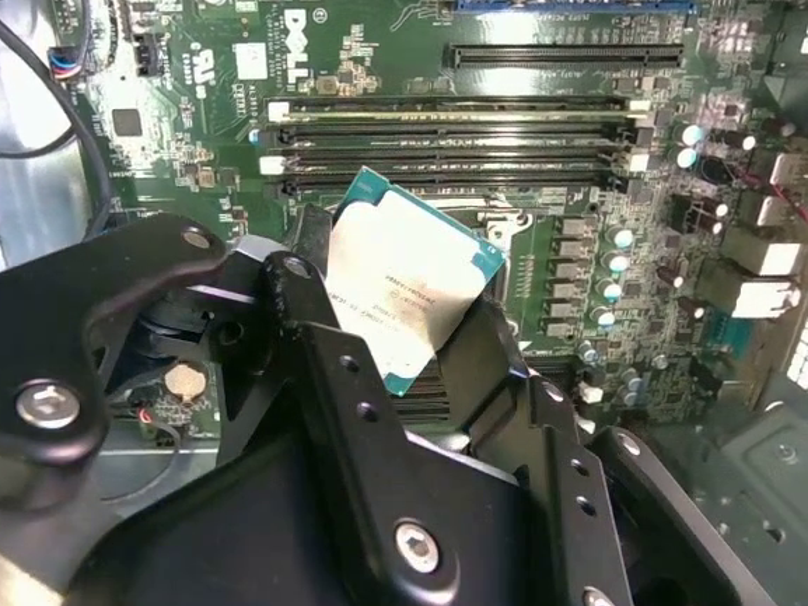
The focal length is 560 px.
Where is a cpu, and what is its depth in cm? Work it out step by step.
Location: (409, 290)
Edge pixels: (330, 230), (455, 328)
Apparent size = √((455 - 330)² + (328 - 230)²) = 159 px
Actual size ≈ 4.3 cm
Depth = focal length · actual size / apparent size = 560 · 4.3 / 159 = 15.1 cm
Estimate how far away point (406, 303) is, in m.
0.148
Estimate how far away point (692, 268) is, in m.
0.266
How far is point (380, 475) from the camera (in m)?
0.069
